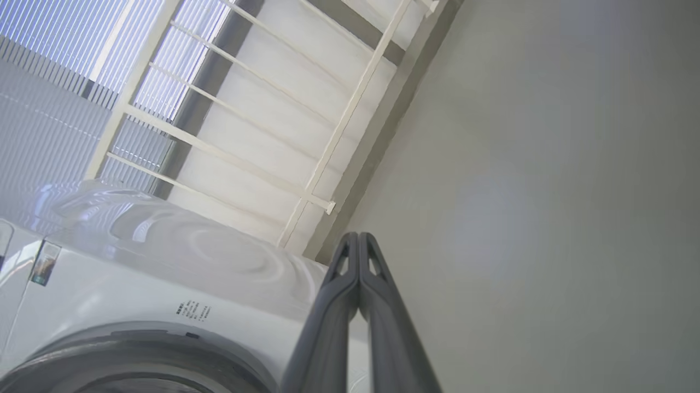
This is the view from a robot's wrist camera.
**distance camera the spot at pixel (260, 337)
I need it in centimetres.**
The camera is 43.6 centimetres from the spot at pixel (260, 337).

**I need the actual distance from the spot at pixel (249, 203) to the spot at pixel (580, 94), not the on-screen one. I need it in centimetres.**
Roughly 114.4 centimetres.

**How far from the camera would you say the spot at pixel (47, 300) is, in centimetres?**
It's about 33.5 centimetres away.

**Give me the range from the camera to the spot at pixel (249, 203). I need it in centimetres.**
I'd say 119.8 centimetres.

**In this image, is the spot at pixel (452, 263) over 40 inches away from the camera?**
No.

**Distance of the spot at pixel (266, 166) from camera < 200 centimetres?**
Yes.

